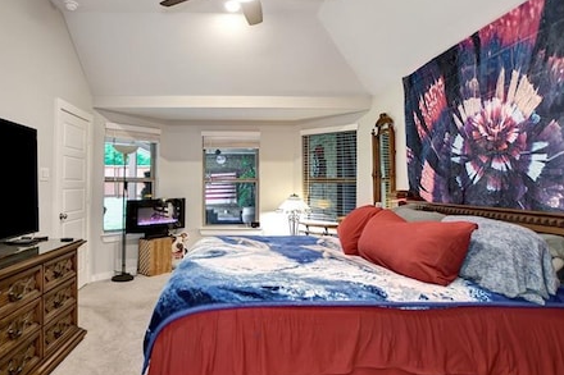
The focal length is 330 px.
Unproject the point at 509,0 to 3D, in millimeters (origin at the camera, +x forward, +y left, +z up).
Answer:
(2409, -1464, 1241)

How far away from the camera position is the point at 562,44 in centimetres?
204

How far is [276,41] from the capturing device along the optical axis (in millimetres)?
3918

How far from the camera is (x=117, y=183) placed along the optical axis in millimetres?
4475

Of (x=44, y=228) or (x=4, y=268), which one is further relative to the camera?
(x=44, y=228)

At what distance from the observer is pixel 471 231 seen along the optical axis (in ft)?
6.23

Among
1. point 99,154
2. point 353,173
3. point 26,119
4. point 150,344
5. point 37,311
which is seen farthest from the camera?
point 353,173

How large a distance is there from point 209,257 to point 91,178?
2762mm

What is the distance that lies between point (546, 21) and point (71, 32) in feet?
13.7

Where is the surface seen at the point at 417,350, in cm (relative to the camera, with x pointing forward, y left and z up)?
(160, -59, -73)

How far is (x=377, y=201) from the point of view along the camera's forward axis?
4388mm

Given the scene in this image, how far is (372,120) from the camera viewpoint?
15.2ft

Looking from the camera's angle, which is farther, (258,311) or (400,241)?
(400,241)

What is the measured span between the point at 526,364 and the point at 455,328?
0.34 meters

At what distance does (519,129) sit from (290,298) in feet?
6.11

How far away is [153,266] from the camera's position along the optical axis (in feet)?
14.3

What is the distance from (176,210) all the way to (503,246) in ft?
13.6

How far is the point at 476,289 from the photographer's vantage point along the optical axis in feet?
5.91

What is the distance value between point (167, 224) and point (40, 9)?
3.05m

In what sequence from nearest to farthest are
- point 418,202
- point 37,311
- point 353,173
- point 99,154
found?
point 37,311, point 418,202, point 99,154, point 353,173

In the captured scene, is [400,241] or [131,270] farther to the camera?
[131,270]

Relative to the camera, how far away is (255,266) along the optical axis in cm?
201

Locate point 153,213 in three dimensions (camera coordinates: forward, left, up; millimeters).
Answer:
(4586, 1934, -378)
